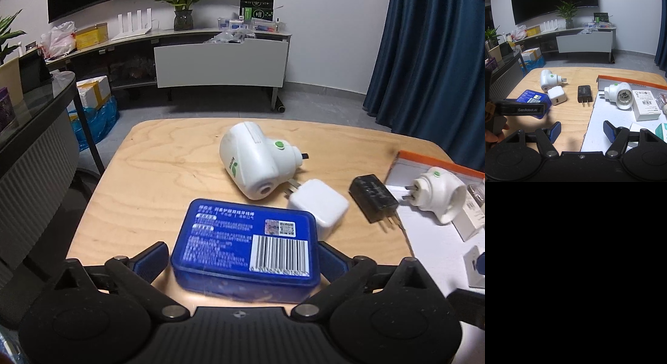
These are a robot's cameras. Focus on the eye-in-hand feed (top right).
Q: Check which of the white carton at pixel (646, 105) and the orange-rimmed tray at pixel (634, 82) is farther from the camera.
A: The orange-rimmed tray.
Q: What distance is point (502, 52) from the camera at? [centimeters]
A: 57.5 centimeters.
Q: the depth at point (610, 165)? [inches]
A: 1.7 inches.
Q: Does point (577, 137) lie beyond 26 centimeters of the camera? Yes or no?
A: No.
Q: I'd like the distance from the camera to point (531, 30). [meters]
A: 1.204 meters.
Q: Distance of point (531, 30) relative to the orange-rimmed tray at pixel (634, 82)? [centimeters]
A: 151.6 centimeters.
